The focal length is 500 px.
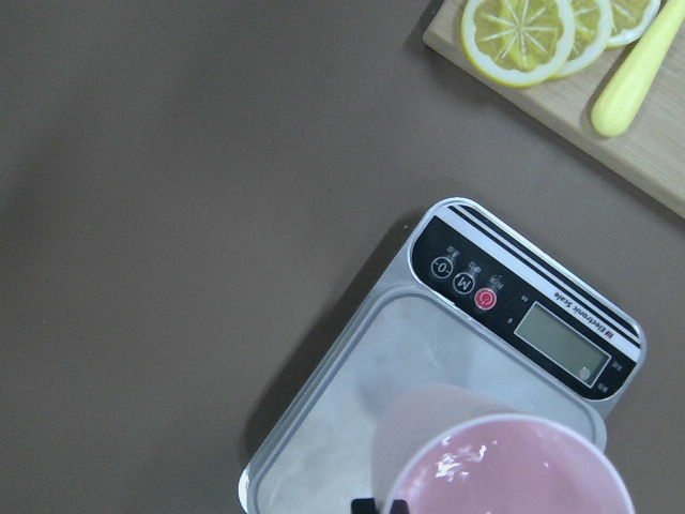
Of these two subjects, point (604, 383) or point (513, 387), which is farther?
point (604, 383)

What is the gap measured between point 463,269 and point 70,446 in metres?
0.23

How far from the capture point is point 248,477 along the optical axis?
9.89 inches

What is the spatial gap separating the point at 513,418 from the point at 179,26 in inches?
10.05

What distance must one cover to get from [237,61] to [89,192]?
0.349 feet

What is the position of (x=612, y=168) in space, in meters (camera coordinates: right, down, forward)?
(0.154, -0.052, 0.285)

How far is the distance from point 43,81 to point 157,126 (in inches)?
2.51

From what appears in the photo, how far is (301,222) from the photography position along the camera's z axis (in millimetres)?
277

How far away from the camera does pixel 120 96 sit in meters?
0.27

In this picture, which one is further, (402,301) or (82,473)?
(82,473)

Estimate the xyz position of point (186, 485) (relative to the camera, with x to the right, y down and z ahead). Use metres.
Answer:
(-0.087, 0.126, 0.278)

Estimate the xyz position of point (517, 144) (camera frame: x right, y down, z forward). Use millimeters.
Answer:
(99, -66, 284)

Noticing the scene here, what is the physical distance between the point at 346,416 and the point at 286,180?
0.422 feet

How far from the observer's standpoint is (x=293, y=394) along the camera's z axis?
11.03 inches

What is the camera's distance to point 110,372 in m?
0.27

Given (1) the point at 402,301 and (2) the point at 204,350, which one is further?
(2) the point at 204,350

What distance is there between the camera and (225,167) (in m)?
0.27

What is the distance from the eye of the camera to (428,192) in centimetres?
28.1

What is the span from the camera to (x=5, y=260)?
0.27 metres

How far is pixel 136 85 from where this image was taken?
10.52 inches

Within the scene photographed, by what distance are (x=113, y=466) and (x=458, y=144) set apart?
26.3cm
